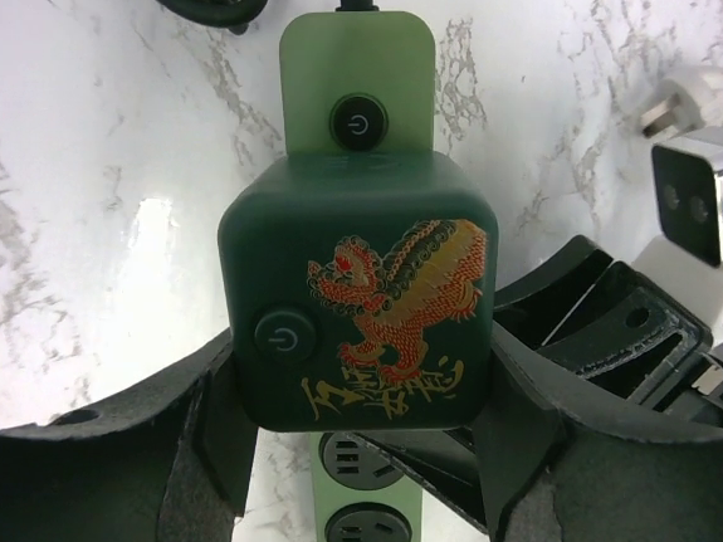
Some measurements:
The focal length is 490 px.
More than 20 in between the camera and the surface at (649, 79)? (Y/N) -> N
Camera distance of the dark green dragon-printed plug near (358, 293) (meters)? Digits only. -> 0.100
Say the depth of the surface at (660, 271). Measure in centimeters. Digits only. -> 18.6
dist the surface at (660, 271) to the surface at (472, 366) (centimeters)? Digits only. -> 12.3
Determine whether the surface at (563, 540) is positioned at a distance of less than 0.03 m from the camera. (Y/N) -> N
